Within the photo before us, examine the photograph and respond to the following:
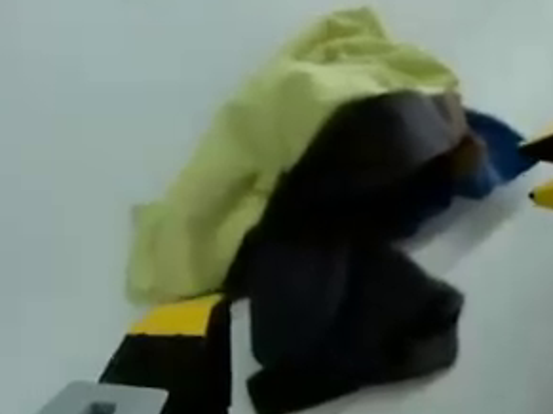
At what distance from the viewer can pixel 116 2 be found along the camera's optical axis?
38.3 cm

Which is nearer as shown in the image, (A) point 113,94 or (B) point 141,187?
(B) point 141,187

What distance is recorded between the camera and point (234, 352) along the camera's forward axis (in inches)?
8.66

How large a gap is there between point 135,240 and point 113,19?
27.2cm

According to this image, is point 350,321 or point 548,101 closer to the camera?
point 350,321

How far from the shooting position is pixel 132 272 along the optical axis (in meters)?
0.201

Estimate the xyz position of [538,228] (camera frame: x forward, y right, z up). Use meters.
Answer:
(0.258, 0.193, -0.023)

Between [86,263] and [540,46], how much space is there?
20.46 inches

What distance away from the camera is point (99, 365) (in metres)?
0.211

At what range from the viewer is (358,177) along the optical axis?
0.687 ft

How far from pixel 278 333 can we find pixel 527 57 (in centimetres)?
40.4

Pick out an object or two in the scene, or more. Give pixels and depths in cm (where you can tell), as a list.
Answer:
- dark grey garment (346, 278): 20.4 cm
- yellow cloth (287, 131): 23.3 cm
- white table (6, 164)

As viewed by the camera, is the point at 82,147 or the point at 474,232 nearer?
the point at 474,232

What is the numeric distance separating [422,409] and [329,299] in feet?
0.291

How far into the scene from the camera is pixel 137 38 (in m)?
0.352

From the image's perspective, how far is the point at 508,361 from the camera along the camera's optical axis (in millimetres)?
210

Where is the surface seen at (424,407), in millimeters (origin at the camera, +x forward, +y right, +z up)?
(201, 74, -118)

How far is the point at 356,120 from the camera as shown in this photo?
0.727 feet
